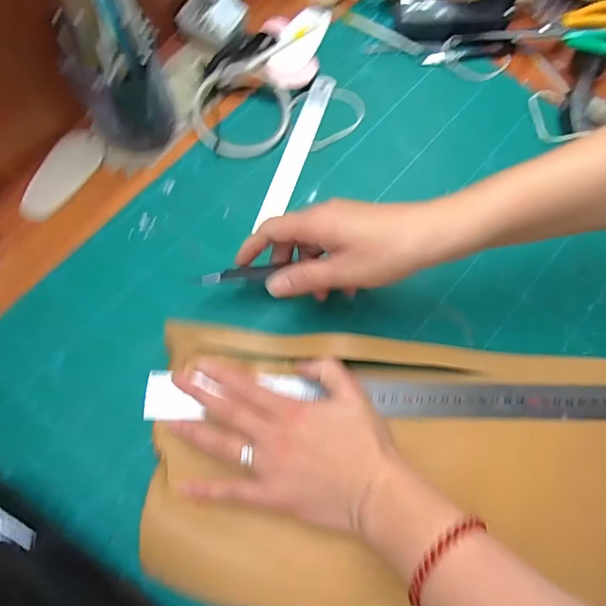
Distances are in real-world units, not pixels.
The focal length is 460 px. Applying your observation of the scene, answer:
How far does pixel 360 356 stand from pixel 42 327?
0.250m

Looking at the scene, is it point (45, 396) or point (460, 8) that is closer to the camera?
point (45, 396)

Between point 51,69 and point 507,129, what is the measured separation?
1.324 feet

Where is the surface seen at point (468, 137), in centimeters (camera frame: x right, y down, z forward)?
(15.6, -15.6, 43.1)

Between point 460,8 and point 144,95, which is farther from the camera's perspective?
point 460,8

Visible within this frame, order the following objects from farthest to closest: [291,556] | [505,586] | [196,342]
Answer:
[196,342] → [291,556] → [505,586]

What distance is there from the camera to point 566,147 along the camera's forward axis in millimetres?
282

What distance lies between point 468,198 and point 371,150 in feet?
0.538

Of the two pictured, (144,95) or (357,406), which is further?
(144,95)

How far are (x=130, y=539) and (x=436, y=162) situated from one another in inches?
15.51

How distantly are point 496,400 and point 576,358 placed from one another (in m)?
0.078

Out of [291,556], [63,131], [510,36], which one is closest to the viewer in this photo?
[291,556]

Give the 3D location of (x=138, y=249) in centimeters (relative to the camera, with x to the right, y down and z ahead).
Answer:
(-13.9, -4.5, 38.4)

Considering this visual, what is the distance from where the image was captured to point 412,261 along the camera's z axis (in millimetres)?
283

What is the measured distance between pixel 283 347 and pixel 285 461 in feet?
0.282

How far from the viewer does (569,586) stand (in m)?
0.310

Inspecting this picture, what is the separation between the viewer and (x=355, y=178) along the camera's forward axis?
413 millimetres

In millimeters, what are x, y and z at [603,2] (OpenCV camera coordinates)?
(300, -301, 455)

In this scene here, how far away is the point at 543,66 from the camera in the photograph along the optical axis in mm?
459

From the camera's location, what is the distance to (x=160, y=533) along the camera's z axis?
0.312m

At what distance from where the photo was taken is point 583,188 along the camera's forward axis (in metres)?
0.267

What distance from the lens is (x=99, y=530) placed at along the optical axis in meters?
0.306

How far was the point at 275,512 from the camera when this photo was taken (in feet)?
1.044
